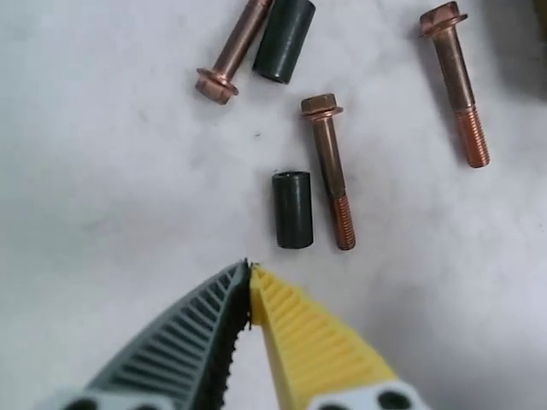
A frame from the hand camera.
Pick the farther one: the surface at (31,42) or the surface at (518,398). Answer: The surface at (518,398)
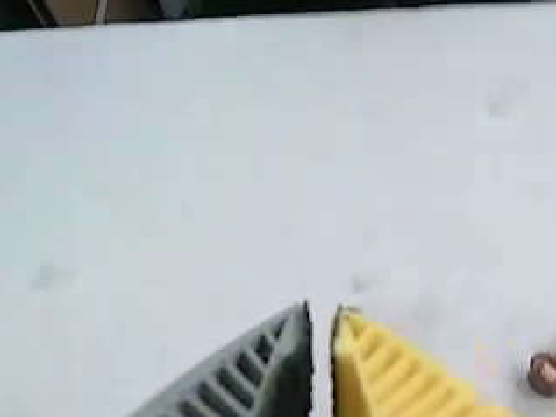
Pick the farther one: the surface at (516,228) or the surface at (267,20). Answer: The surface at (267,20)
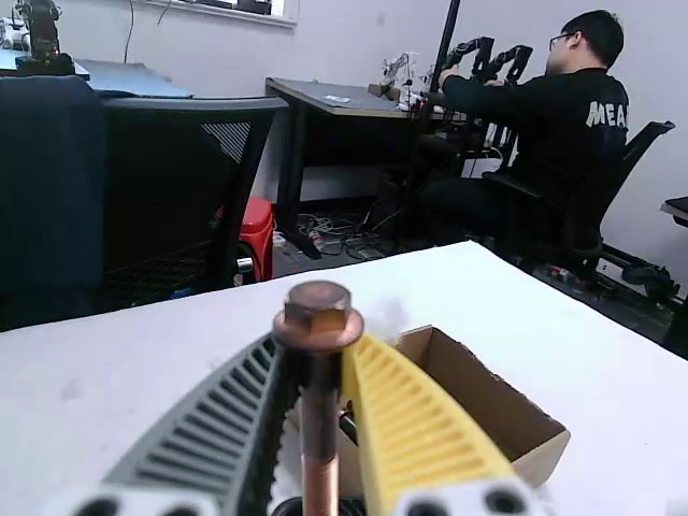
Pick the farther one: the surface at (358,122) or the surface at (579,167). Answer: The surface at (358,122)
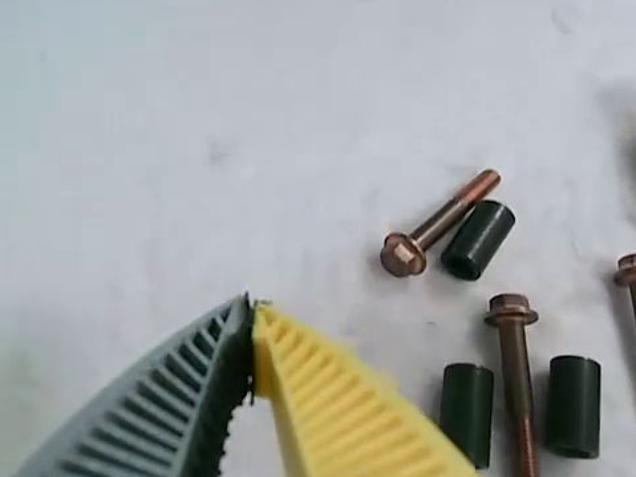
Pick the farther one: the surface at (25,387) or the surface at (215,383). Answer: The surface at (25,387)
